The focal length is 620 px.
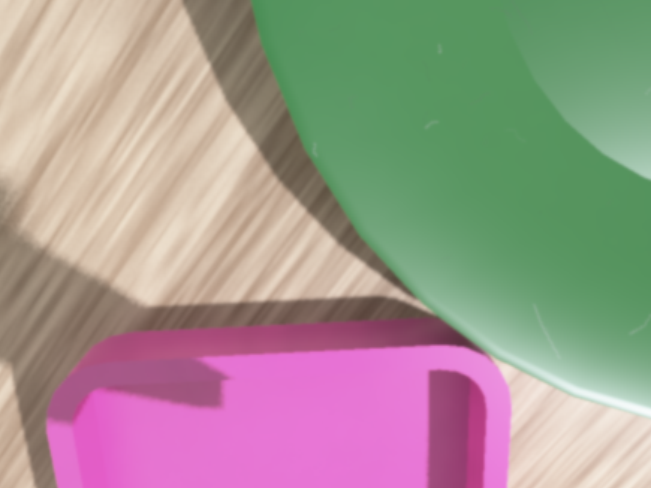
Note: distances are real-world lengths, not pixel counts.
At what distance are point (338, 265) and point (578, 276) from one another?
60 millimetres

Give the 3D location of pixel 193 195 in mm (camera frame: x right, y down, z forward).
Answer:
(-34, -12, 160)

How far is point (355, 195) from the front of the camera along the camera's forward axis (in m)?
0.136

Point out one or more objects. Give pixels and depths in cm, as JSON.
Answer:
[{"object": "tray", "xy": [270, 470], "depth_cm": 17.6}]

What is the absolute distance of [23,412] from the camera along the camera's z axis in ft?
0.564

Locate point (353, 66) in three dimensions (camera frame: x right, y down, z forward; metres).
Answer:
(0.006, -0.038, 0.136)

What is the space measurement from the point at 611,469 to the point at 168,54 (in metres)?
0.171

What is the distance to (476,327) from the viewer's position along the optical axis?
0.474 ft

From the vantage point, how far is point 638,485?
0.185m

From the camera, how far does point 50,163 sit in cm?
15.7

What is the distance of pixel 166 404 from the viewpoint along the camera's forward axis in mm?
170

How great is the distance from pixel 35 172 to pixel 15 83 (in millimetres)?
22

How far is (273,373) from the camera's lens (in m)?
0.151

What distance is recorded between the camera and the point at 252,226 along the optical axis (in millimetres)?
162
